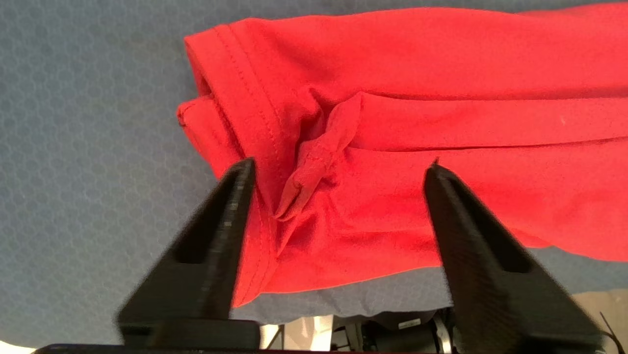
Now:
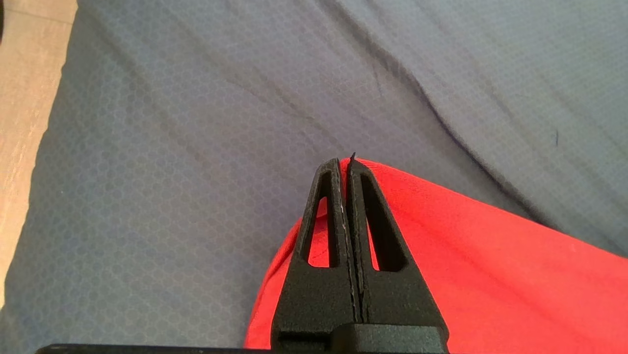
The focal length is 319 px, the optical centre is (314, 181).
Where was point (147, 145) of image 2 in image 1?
out of view
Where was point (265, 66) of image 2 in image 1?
out of view
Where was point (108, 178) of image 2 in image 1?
out of view
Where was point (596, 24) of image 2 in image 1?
out of view
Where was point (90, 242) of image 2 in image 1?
out of view
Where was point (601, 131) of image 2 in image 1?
out of view
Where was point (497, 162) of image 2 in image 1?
out of view
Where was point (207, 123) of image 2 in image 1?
out of view
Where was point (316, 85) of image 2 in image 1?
out of view
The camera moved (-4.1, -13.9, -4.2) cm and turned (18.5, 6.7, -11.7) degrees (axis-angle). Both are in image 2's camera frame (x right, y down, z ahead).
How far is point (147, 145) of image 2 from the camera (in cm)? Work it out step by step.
In image 1: out of view, so can't triangulate
Estimated depth: about 23.6 cm
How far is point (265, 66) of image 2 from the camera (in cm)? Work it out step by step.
In image 1: out of view, so can't triangulate
Estimated depth: about 27.2 cm
